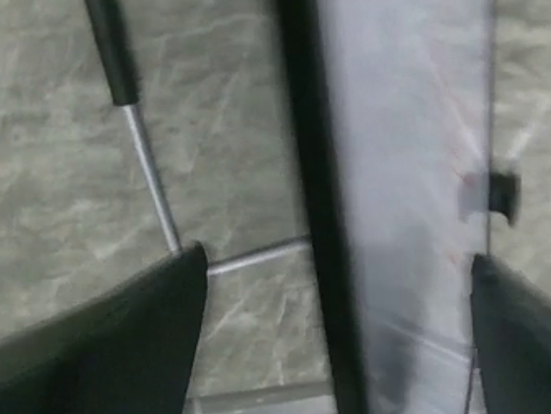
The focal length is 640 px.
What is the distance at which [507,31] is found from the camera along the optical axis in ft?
0.945

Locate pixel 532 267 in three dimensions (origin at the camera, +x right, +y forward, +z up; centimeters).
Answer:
(15.6, 37.4, -3.7)

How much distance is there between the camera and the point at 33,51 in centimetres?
23.8

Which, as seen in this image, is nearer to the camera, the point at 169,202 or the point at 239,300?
the point at 169,202

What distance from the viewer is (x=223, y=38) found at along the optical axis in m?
0.254

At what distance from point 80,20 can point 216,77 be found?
2.12 inches

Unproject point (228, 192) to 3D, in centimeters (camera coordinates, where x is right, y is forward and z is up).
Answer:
(-2.0, 28.9, 0.7)

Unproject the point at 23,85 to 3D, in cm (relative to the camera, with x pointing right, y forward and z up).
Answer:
(-9.0, 24.3, 4.4)

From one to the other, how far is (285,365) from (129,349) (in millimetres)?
256

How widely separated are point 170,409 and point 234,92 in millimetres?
164

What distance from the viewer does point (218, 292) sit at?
0.315m

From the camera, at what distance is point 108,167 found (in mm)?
267

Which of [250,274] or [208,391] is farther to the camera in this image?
[208,391]

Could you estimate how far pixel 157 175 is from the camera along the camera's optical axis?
0.276 m

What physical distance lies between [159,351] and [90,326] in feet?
0.070

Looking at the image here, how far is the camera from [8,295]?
0.931ft

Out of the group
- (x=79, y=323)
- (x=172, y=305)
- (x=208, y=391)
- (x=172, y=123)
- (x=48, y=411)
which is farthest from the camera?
(x=208, y=391)

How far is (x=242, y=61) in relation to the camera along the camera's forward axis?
261mm

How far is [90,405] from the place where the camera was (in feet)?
0.301

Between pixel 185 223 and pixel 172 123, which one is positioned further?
pixel 185 223

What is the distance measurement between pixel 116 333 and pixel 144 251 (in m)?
0.194

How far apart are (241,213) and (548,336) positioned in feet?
0.703

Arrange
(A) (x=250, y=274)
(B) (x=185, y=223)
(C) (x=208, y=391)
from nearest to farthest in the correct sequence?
(B) (x=185, y=223), (A) (x=250, y=274), (C) (x=208, y=391)
